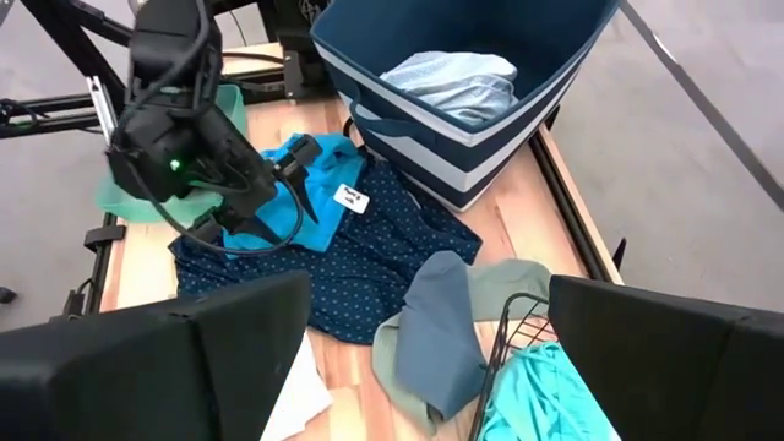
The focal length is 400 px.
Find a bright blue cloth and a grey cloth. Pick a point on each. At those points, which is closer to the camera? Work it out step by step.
Bright blue cloth: at (336, 167), depth ≈ 64.3 cm
Grey cloth: at (516, 276), depth ≈ 58.0 cm
Depths: 58.0 < 64.3
Closer to the camera: grey cloth
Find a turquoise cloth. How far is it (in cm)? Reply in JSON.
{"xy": [543, 406], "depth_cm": 41.8}
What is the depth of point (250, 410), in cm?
7.4
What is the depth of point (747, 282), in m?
1.449
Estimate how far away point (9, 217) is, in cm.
162.8
